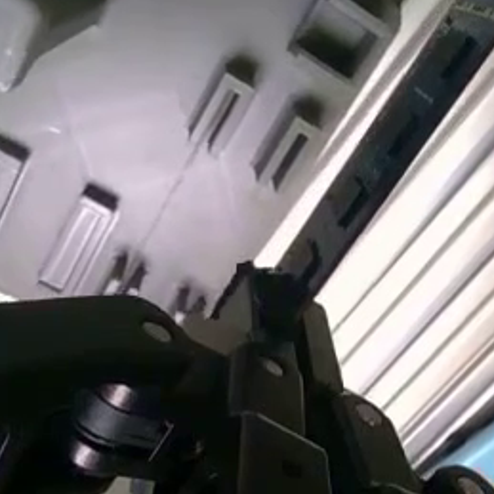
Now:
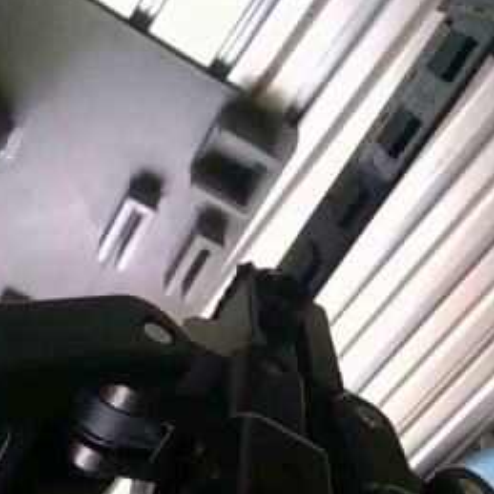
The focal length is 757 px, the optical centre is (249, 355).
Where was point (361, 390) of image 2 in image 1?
[449, 302]
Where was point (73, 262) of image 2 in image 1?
[161, 153]
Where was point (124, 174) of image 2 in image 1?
[217, 57]
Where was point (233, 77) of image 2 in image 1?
out of view
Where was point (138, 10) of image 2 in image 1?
out of view
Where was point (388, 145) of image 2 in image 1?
on the gripper
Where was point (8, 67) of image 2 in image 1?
out of view
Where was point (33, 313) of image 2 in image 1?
on the gripper
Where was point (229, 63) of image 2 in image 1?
out of view
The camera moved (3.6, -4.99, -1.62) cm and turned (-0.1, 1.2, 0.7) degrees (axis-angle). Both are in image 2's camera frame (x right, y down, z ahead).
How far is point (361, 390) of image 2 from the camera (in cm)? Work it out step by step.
In image 1: (449, 302)
Lens distortion: small
Without the rotation = (449, 302) rotated by (0.1, -1.2, -0.7) degrees = (431, 299)
Disparity in y = 299 − 390 = -91 px
Pixels from centre = 299 − 355 = -56 px
Depth = (focal length × move down − pixels from centre × move ahead) ÷ disparity = (757 × (-4.99) − (-56) × (-1.62)) ÷ (-91) = (-3777.43 − 90.72) ÷ (-91) = -3868.15 ÷ (-91) = 42.5 cm
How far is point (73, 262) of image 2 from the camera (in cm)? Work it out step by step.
In image 1: (161, 153)
Lens distortion: small
Without the rotation = (161, 153) rotated by (0.1, -1.2, -0.7) degrees = (142, 152)
Disparity in y = 152 − 262 = -110 px
Pixels from centre = 152 − 355 = -203 px
Depth = (focal length × move down − pixels from centre × move ahead) ÷ disparity = (757 × (-4.99) − (-203) × (-1.62)) ÷ (-110) = (-3777.43 − 328.86) ÷ (-110) = -4106.29 ÷ (-110) = 37.3 cm
